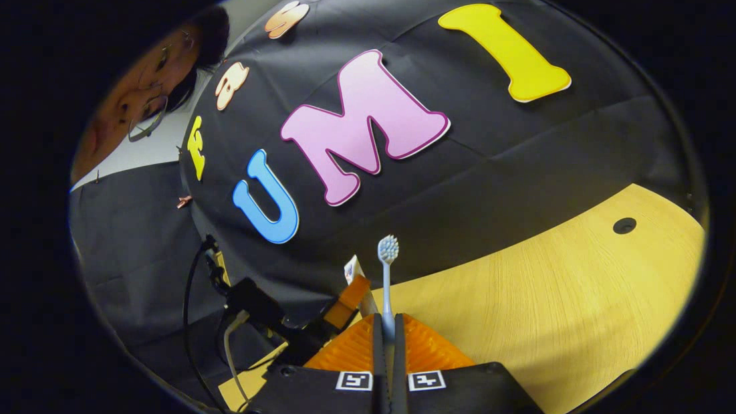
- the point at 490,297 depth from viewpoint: 12.2 inches
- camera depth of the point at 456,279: 17.7 inches
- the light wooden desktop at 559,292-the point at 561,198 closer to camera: the light wooden desktop at 559,292
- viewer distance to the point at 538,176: 12.8 inches
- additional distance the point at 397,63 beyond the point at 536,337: 8.2 inches
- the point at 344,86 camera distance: 17.1 inches
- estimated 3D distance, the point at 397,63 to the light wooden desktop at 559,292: 22.5 inches
